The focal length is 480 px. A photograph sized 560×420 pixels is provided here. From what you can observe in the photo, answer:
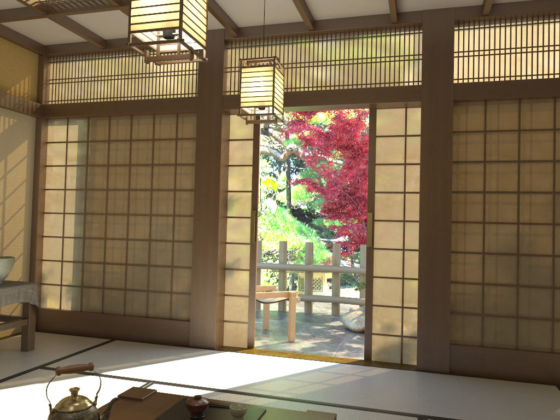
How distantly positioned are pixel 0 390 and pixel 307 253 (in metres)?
4.50

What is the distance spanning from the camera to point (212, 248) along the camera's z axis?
450 centimetres

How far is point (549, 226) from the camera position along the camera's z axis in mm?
3830

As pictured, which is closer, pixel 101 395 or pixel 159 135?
pixel 101 395

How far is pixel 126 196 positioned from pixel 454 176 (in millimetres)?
3116

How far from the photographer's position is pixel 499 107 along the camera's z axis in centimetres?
396

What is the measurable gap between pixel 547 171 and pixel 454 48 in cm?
124

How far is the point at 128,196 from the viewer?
487 cm

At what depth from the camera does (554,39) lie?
12.7 feet

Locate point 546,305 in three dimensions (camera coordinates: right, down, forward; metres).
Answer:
(2.09, 0.75, 3.81)

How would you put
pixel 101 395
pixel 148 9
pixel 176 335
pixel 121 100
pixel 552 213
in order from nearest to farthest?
pixel 148 9 < pixel 101 395 < pixel 552 213 < pixel 176 335 < pixel 121 100

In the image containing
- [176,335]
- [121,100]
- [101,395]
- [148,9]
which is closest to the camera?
[148,9]

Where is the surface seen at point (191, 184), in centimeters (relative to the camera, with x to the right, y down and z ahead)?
(-85, -25, 469)

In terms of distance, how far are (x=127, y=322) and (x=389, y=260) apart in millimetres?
2601

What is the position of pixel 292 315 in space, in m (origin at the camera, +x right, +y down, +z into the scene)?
(0.13, 1.14, 5.27)

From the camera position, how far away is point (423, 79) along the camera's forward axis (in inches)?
159

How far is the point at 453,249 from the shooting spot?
4.02m

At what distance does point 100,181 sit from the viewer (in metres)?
4.97

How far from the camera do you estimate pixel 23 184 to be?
16.3 feet

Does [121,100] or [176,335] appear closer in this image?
[176,335]

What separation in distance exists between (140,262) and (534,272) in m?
3.54

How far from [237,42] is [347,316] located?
351cm
